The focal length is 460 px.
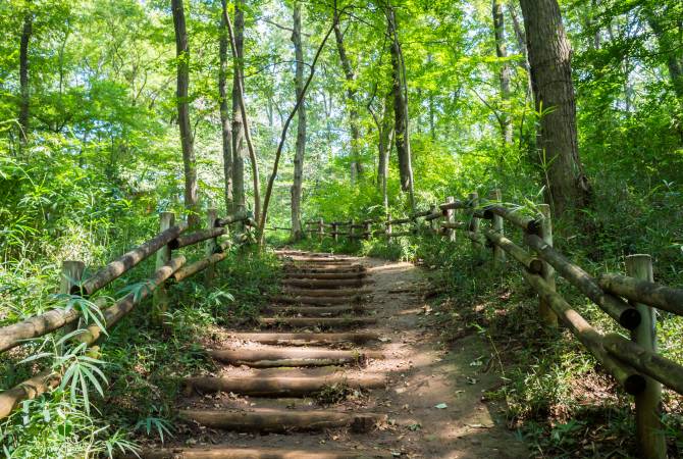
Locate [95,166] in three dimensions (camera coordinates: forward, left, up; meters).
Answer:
(8.79, 4.72, 1.20)

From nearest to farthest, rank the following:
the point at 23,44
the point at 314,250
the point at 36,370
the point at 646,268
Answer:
the point at 646,268, the point at 36,370, the point at 23,44, the point at 314,250

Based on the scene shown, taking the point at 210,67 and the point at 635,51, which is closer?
the point at 635,51

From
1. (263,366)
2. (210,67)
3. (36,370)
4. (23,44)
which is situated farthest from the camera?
(23,44)

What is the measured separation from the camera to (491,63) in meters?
12.4

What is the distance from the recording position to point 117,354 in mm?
3693

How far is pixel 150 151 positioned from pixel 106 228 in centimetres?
1044

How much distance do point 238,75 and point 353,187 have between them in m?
11.1

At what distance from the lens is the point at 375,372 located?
453 centimetres

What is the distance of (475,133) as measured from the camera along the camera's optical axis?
2598 centimetres

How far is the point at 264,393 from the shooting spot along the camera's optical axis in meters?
4.13

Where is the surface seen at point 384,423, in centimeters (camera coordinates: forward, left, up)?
(357, -34, -151)

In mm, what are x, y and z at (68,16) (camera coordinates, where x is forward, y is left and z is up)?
(11719, 6976, 5437)

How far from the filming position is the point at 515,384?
11.2ft

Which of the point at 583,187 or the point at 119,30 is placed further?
the point at 119,30

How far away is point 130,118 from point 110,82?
4.34 ft

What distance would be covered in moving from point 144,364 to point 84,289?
45.5 inches

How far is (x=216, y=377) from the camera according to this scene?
164 inches

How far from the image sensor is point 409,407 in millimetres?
3842

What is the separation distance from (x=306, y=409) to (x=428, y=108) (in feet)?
47.2

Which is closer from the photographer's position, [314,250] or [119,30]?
[314,250]

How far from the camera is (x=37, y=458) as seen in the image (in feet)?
7.53

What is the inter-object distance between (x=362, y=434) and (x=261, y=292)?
369 cm
